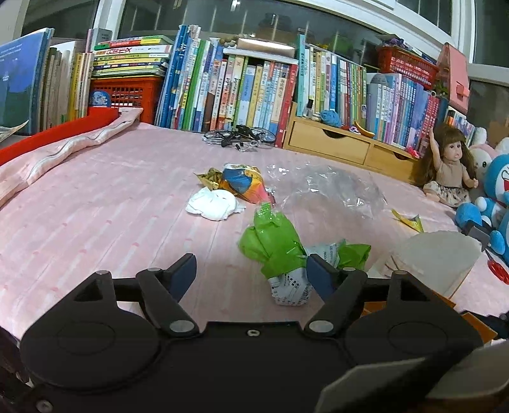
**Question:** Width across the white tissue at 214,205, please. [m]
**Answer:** About 0.034m

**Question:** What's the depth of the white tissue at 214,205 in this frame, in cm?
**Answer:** About 24.6cm

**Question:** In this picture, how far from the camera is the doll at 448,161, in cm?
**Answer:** About 51.1cm

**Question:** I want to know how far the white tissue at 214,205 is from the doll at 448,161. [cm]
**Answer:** About 67.1cm

